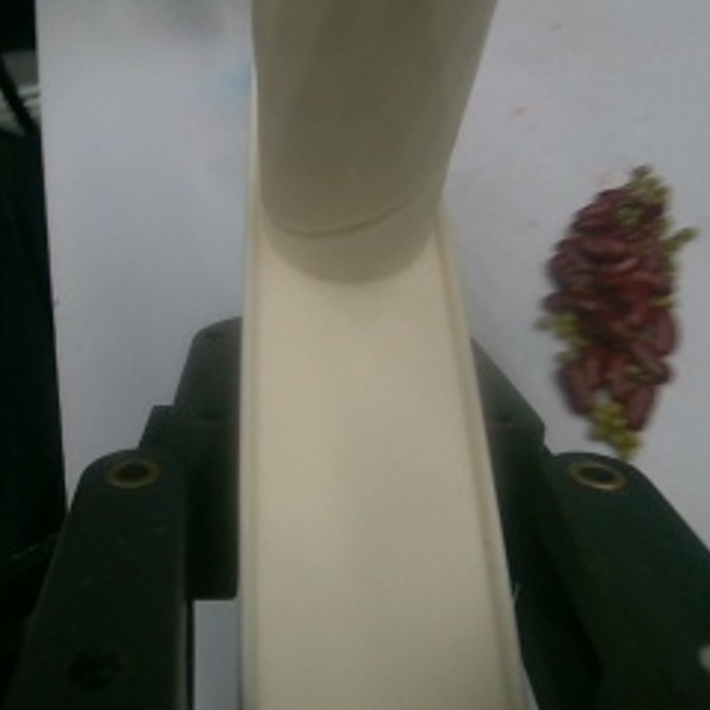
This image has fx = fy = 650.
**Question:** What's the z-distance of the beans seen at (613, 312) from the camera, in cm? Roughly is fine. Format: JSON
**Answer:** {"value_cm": 20}

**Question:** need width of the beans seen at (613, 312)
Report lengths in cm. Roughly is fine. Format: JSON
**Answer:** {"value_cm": 4}

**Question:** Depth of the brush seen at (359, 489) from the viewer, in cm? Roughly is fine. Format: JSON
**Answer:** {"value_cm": 8}

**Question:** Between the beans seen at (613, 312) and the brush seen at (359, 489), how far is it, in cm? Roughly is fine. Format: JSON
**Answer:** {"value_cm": 16}

